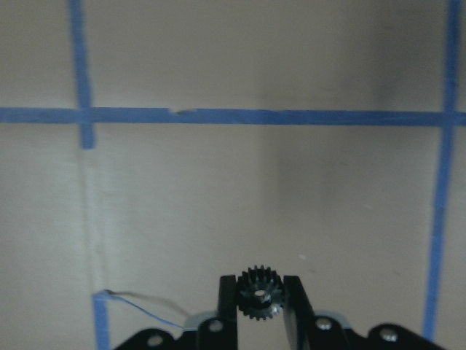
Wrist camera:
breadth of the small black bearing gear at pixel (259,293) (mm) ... 19
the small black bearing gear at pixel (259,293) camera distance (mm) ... 139
